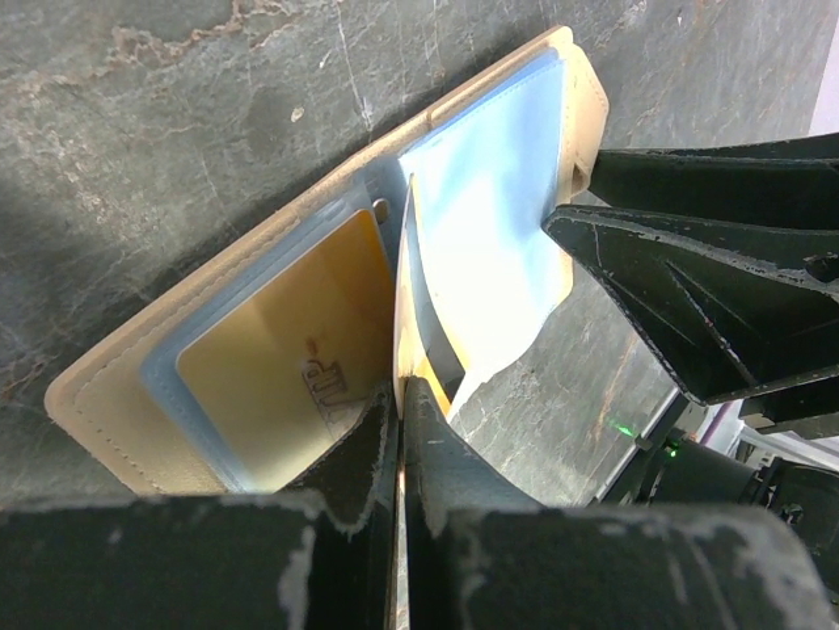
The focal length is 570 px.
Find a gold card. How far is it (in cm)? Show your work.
Location: (286, 366)
Edge pixels: (217, 430), (393, 289)
Size in the image = √((393 - 217)² + (430 - 289)²) = 226 px
Actual size ≈ 5.4 cm
Depth = focal length × actual size / size in the image = 570 × 5.4 / 226 = 13.6 cm
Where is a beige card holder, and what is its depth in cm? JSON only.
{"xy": [100, 406], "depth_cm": 9.8}
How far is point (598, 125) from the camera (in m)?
0.19
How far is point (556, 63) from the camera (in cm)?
15.7
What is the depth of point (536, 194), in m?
0.18
